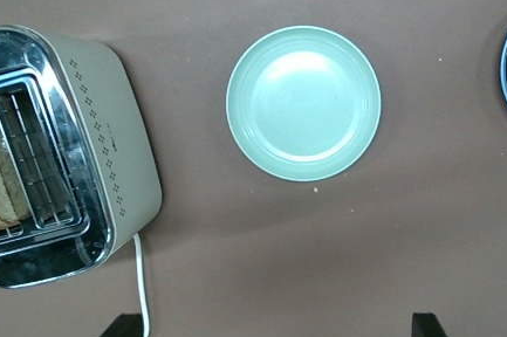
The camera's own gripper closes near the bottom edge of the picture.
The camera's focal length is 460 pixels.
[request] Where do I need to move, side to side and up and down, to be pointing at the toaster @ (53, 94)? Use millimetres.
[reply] 228 millimeters to the left / 93 millimeters up.
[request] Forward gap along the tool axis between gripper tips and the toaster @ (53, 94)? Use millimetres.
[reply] ~265 millimeters.
